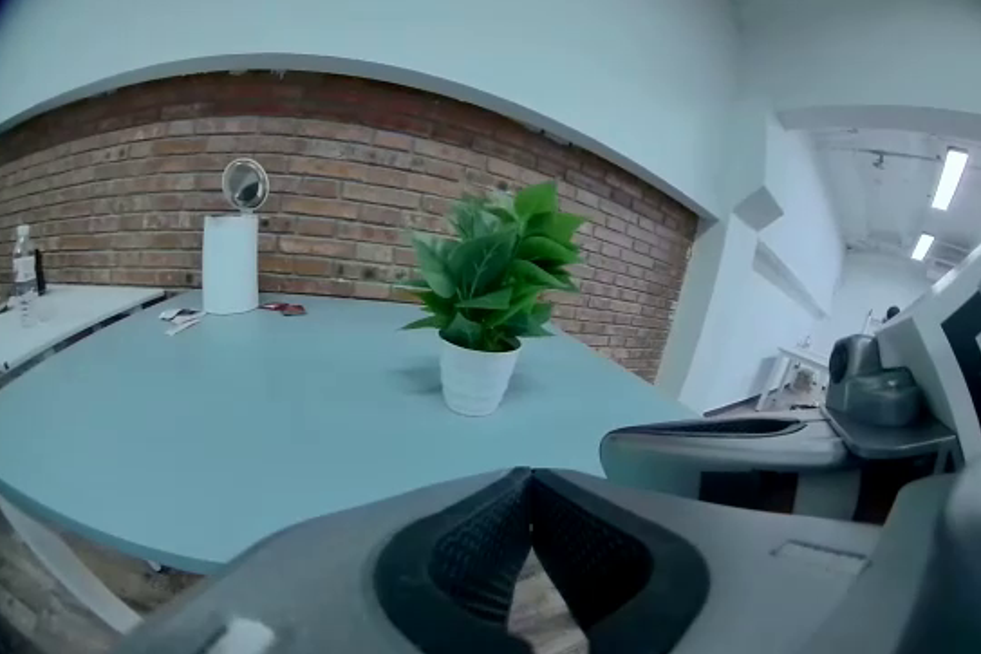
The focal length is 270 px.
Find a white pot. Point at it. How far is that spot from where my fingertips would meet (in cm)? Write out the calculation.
Where the fingertips would meet: at (542, 463), depth ≈ 11.0 cm
White pot: at (476, 376), depth ≈ 30.2 cm
Forward = object depth − fingertip depth = 30.2 − 11.0 = 19.2 cm
Right of the fingertips ≈ -6.2 cm
Down from the fingertips ≈ -1.0 cm
Distance = √(forward² + right² + down²) = √(19.2² + (-6.2)² + (-1.0)²) = 20.2 cm
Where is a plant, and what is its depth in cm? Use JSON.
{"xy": [479, 286], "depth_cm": 26.9}
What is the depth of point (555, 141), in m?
0.834
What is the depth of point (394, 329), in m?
0.560
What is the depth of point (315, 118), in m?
0.523
